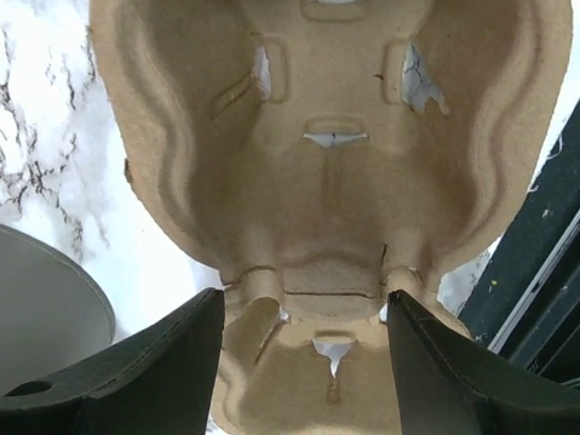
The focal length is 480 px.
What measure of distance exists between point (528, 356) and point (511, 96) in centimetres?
17.4

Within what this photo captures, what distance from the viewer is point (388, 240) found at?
0.462ft

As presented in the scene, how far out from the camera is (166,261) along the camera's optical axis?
21.0 cm

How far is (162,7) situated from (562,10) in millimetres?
84

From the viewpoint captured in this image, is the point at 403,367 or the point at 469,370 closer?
the point at 469,370

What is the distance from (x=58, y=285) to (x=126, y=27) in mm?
142

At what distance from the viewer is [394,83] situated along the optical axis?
0.491 feet

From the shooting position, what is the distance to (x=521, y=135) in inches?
4.28

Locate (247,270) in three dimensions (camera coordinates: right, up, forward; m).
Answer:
(-0.013, -0.017, 0.149)

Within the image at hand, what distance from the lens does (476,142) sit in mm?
116

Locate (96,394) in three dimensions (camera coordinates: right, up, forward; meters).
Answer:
(-0.028, -0.026, 0.071)

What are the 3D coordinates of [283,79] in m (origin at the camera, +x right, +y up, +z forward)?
(-0.002, 0.044, 0.153)

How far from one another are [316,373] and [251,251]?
10.1 cm

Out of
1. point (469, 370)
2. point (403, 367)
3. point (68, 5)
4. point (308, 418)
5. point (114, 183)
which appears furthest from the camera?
point (308, 418)

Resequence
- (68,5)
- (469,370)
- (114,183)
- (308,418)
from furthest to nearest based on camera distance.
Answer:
(308,418) → (114,183) → (68,5) → (469,370)

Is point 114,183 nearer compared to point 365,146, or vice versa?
point 365,146

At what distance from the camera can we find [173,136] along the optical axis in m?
0.12

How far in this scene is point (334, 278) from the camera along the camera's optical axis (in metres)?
0.14

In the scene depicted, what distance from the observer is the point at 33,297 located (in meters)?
0.20

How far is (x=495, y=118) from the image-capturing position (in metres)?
0.11

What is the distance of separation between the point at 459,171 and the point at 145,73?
8.4 cm

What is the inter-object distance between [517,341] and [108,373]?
0.21 meters

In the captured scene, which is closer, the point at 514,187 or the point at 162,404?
the point at 162,404
